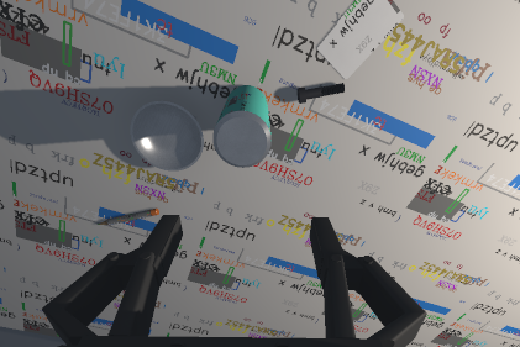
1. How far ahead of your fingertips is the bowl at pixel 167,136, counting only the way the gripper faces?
0.235 meters ahead.
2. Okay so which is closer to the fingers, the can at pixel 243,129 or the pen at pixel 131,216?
closer: the can
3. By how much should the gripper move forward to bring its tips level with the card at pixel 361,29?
The card at pixel 361,29 is 0.243 meters ahead.
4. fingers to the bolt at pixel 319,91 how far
I'd put it at 0.243 meters.
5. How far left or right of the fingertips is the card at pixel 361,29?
Estimate: 0.120 meters right.
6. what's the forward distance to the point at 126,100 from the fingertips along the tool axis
Roughly 0.238 meters ahead of the tips.
